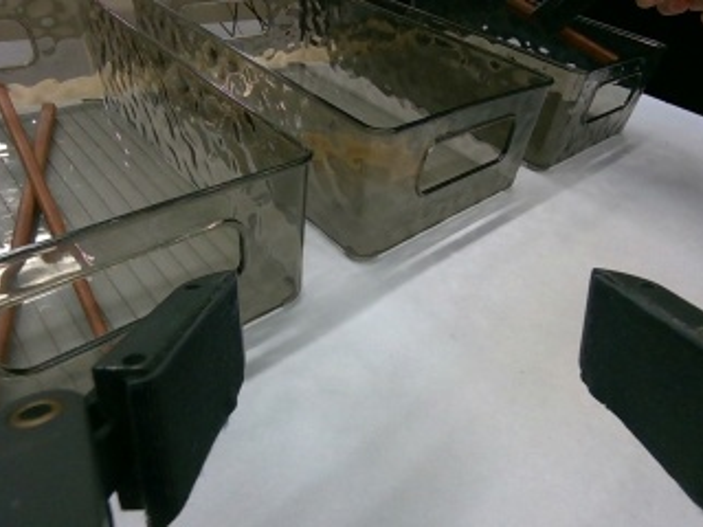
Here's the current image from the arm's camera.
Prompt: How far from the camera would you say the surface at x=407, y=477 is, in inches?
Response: Approx. 6.6in.

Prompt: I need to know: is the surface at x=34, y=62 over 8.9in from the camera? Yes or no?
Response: Yes.

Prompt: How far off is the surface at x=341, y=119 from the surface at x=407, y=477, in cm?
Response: Approx. 15.0cm.

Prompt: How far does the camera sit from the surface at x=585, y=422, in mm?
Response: Approx. 192mm.

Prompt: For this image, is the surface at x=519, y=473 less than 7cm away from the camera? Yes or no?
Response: No.

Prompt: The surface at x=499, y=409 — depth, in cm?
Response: Approx. 19.3cm.

